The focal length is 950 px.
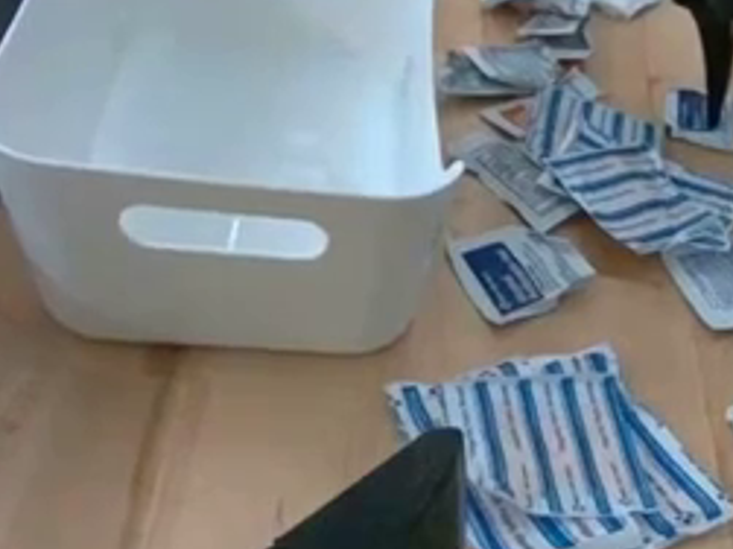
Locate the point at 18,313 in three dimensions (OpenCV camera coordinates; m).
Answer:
(-0.111, 0.014, 0.340)

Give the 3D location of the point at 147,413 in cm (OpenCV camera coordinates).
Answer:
(-6.7, 4.4, 31.6)

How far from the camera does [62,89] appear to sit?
0.361 m

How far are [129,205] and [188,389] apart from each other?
71 millimetres

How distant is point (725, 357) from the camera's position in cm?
35.1

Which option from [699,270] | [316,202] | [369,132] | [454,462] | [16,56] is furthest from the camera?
[369,132]

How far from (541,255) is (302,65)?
147mm

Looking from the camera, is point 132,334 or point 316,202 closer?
point 316,202

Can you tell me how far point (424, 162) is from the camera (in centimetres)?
33.6

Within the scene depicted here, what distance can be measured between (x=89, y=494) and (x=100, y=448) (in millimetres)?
16

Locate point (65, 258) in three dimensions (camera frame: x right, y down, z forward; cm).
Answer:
(-8.7, -0.4, 30.4)

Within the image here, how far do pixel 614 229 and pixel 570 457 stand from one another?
0.372 ft

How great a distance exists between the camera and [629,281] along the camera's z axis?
376mm

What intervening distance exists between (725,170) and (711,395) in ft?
0.476

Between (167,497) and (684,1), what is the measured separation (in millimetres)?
314

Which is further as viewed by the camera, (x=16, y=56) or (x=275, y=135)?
(x=275, y=135)

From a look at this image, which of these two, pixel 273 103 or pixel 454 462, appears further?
pixel 273 103

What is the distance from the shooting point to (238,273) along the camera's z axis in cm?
30.3

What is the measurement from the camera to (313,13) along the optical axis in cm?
44.1

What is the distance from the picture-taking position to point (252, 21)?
443 millimetres

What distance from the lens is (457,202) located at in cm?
40.2

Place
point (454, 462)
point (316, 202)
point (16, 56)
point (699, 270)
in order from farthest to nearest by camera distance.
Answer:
1. point (699, 270)
2. point (16, 56)
3. point (316, 202)
4. point (454, 462)

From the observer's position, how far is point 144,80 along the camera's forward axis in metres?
0.430
